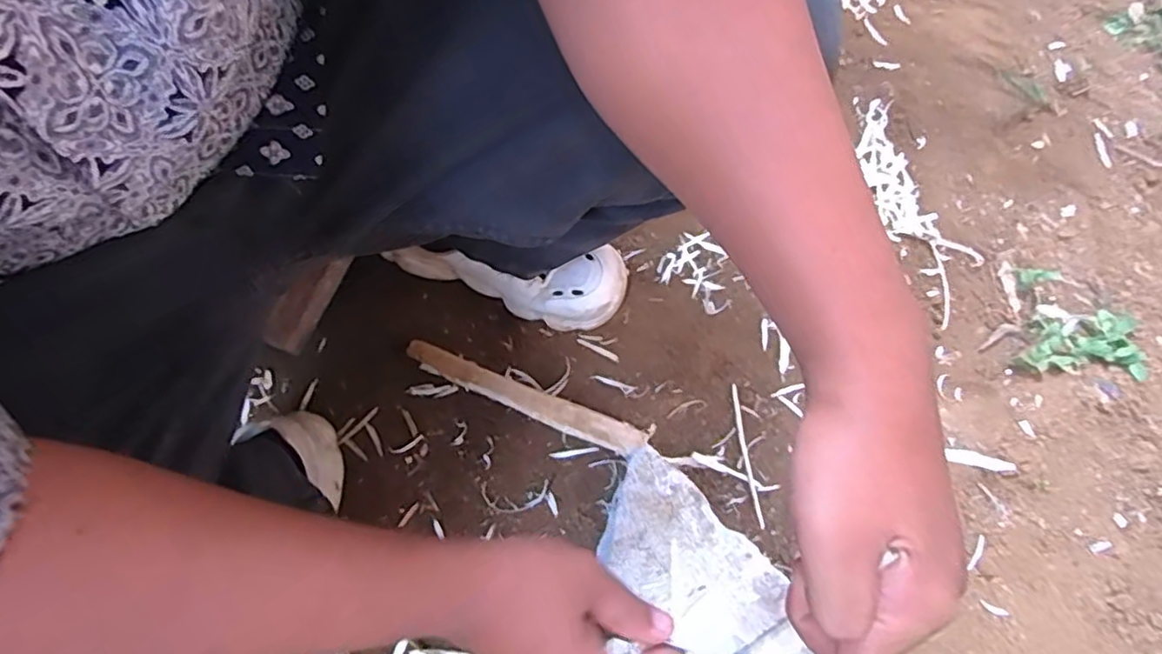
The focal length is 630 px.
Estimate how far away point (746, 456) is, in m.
0.559
